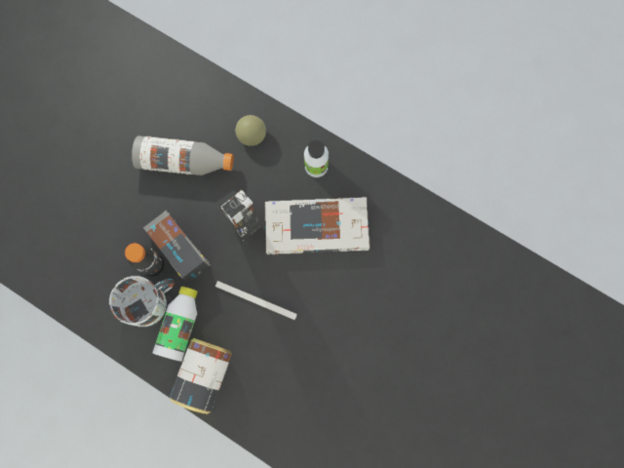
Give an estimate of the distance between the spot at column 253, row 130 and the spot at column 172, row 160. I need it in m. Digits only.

0.16

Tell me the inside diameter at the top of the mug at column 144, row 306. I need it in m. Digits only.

0.08

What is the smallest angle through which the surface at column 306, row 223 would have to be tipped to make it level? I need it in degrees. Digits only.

0

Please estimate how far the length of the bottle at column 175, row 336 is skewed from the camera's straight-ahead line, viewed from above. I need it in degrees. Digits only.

19

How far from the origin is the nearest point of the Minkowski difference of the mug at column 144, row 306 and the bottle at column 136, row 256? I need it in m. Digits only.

0.01

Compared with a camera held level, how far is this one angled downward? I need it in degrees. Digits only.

77

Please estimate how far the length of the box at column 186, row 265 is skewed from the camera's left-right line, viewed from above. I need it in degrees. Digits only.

51

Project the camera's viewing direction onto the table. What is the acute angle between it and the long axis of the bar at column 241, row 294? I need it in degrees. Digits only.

64

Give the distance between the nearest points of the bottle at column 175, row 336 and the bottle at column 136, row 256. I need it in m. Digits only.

0.05

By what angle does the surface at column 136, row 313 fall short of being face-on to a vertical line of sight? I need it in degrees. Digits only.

0

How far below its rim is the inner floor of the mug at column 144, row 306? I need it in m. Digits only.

0.07

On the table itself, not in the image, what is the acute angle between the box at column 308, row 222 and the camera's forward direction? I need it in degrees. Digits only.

89

